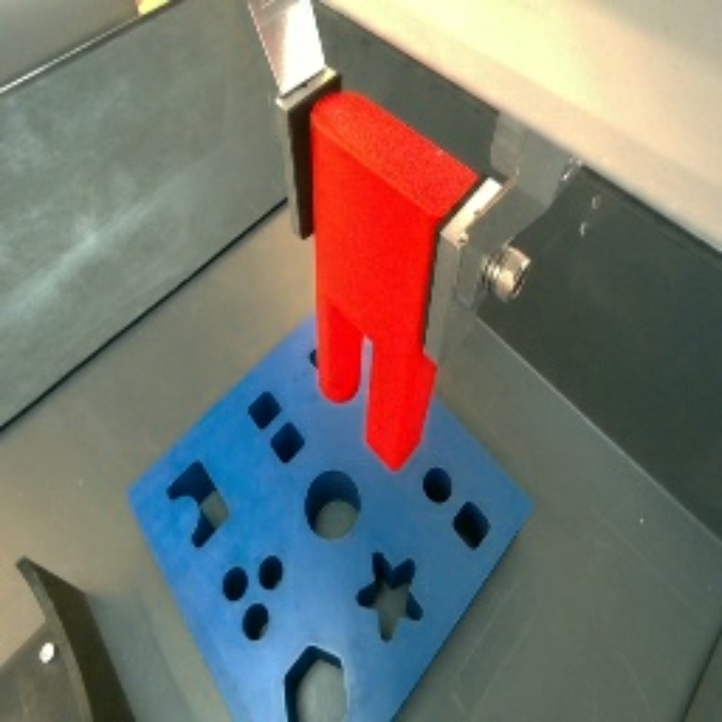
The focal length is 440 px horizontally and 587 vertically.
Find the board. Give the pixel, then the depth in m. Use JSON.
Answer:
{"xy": [269, 509], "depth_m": 0.343}

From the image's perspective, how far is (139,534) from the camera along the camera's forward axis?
15.33 inches

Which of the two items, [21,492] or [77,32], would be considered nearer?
[21,492]

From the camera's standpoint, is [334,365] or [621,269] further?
[621,269]

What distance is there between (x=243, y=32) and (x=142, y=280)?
26.0 centimetres

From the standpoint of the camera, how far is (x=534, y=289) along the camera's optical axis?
406mm

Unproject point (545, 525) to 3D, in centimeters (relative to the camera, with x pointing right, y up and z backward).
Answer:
(16.6, -10.7, -37.6)

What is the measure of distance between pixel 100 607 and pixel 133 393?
6.27 inches

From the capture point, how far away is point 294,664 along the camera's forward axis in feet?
0.972

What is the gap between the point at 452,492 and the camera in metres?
0.343

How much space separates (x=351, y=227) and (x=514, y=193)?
0.048 meters

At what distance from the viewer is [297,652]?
298mm

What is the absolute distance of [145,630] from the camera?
355 mm

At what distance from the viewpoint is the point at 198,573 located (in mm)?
324

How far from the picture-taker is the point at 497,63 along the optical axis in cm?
7.6

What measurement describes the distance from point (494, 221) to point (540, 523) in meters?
0.329

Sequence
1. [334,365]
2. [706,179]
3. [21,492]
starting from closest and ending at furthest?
[706,179]
[334,365]
[21,492]

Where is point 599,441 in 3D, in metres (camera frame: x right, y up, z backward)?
(0.230, -0.056, -0.407)
